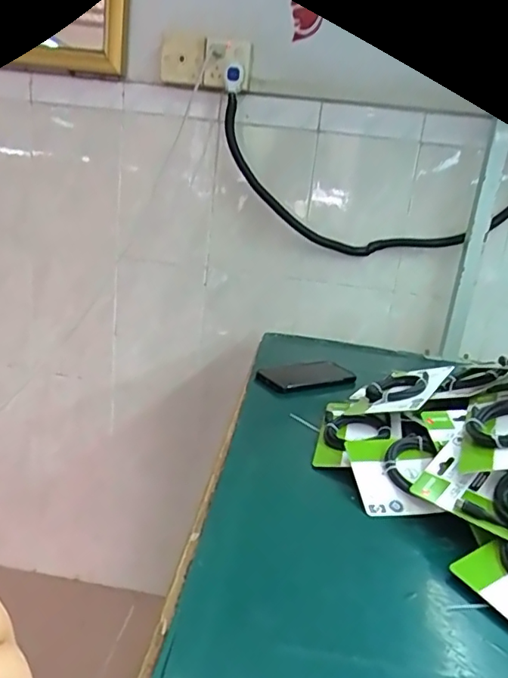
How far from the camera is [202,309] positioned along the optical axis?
1.207 metres

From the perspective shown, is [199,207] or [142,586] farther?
[142,586]

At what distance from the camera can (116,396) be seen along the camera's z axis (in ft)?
4.173

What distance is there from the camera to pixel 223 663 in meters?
0.362

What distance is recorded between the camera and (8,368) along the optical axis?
4.152 feet

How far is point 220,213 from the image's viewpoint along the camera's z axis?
1.136m

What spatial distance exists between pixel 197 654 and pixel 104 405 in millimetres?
969

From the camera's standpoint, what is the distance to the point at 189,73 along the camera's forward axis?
1054mm

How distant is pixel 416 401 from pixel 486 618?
0.273 m

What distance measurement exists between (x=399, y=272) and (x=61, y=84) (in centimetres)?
80.6

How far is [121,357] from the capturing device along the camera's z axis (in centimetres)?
125.6

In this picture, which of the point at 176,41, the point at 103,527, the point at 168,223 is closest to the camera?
the point at 176,41

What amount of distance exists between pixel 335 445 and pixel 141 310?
710 millimetres

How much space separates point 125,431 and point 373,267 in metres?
0.678

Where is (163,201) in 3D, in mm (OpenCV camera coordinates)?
(-194, -295, 1171)

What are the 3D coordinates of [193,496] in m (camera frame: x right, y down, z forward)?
(-0.138, 0.359, 1.249)

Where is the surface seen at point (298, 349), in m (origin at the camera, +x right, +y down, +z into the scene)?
(0.084, 0.019, 1.033)

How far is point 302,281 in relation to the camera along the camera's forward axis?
3.544 ft

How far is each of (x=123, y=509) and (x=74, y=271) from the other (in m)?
0.582

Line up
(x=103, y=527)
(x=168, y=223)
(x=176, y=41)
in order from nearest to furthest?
(x=176, y=41) → (x=168, y=223) → (x=103, y=527)

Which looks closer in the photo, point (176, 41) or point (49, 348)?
point (176, 41)

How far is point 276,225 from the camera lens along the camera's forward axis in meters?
1.080
